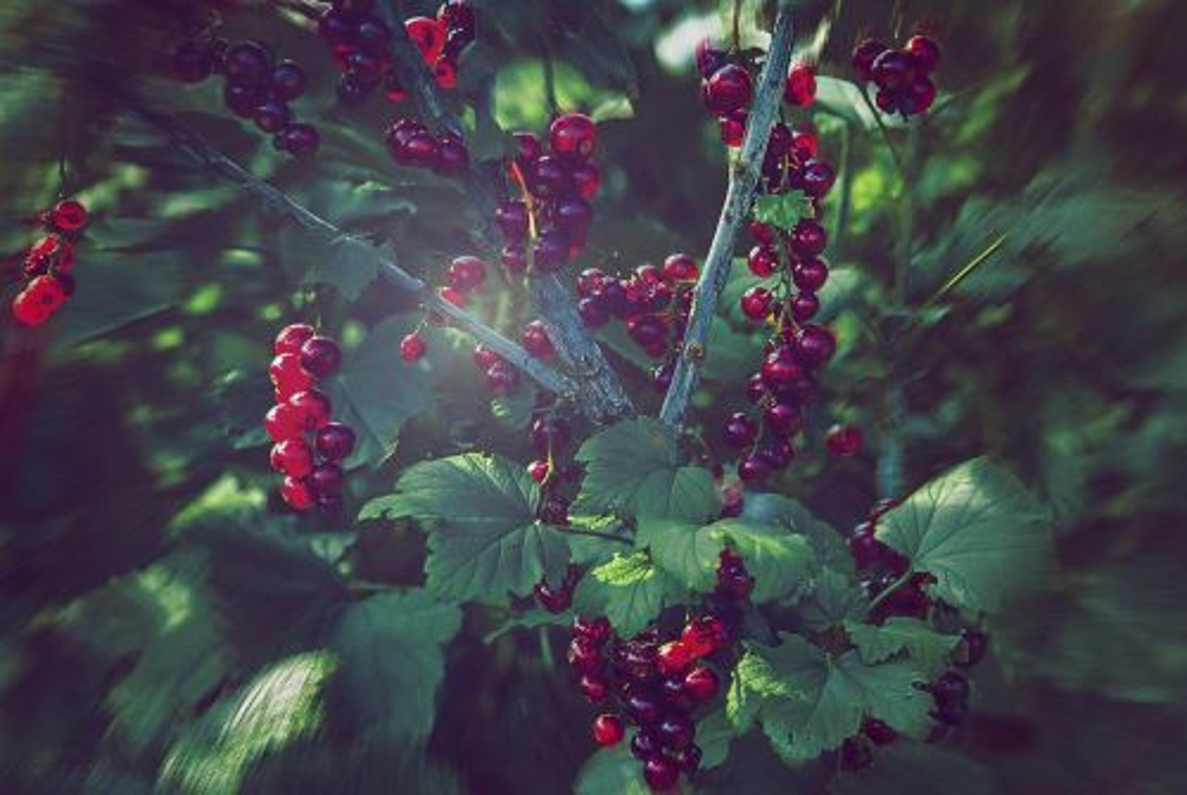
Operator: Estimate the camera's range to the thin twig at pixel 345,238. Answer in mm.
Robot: 386 millimetres
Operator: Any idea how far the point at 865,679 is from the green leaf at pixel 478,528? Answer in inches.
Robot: 4 inches
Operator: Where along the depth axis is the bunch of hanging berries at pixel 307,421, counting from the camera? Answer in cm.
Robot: 41 centimetres
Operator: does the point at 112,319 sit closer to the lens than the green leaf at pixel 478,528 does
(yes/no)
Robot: no
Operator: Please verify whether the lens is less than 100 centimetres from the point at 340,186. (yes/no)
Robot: yes
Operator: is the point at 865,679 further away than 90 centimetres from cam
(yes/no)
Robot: no
